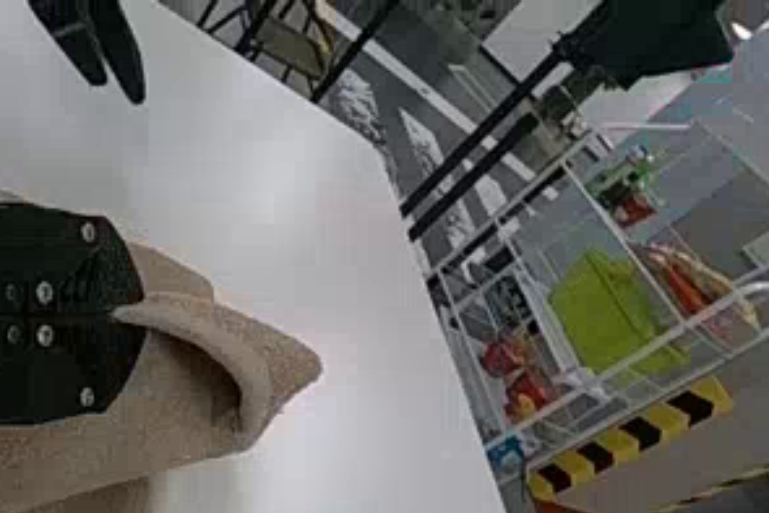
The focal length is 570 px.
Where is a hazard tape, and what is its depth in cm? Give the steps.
Position in the image: (668, 417)
Edge pixels: (533, 489), (723, 390)
Span in pixels = sqrt((723 - 533)**2 + (489 - 390)**2) = 214 px
Real span ~ 79.2 cm
Distance from the camera = focal length * real span / span in pixels = 570 * 79.2 / 214 = 211.0 cm
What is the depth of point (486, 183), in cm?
522.9
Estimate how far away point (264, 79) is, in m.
0.88
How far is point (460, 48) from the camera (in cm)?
874.3
